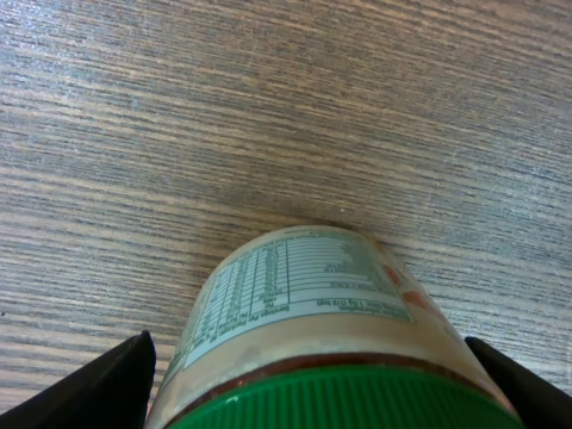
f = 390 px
Depth to the green-lidded jar near (x=322, y=346), please. Roughly is fine.
6 cm
Find the gripper displacement, left-right and up-down in the camera view, that aligns it with the green-lidded jar near (x=322, y=346). Roughly is fine.
0 cm to the right and 3 cm up
